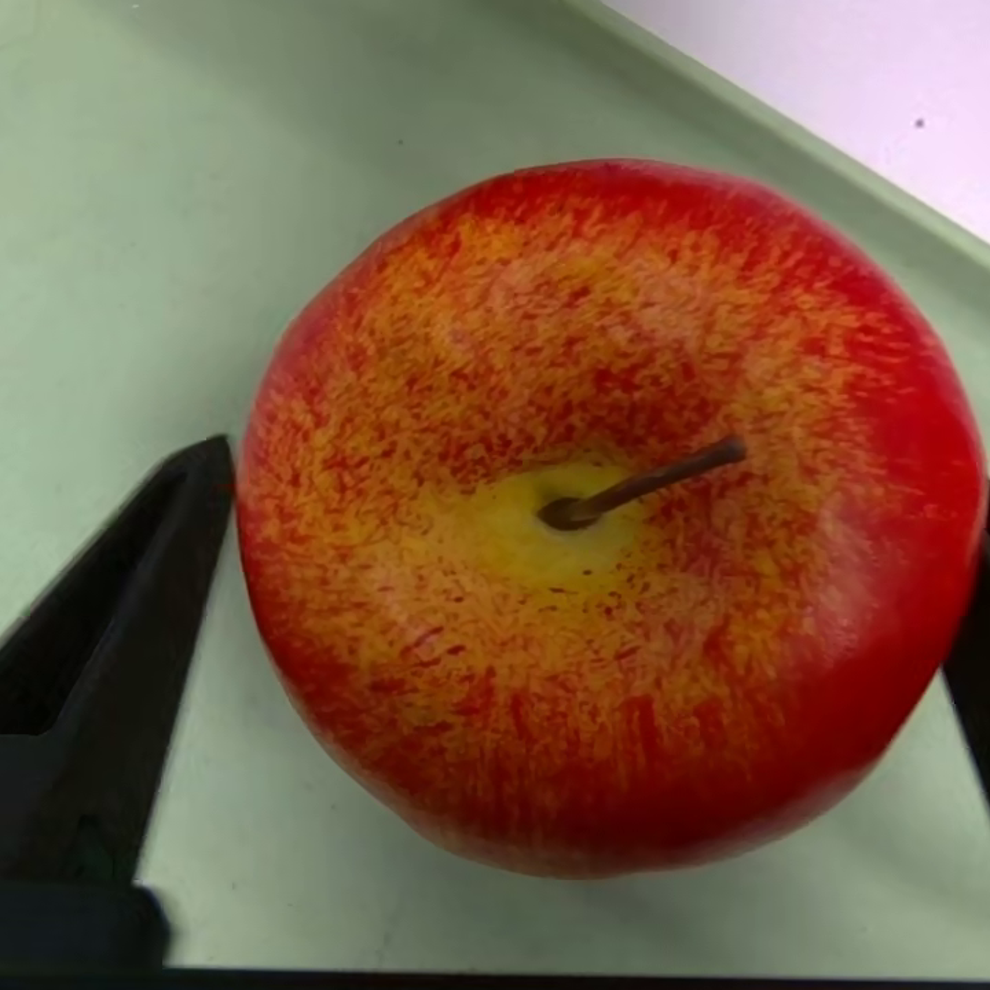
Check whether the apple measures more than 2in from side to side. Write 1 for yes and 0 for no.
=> 1
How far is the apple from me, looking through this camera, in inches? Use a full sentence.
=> The apple lies at roughly 3.1in from the camera.
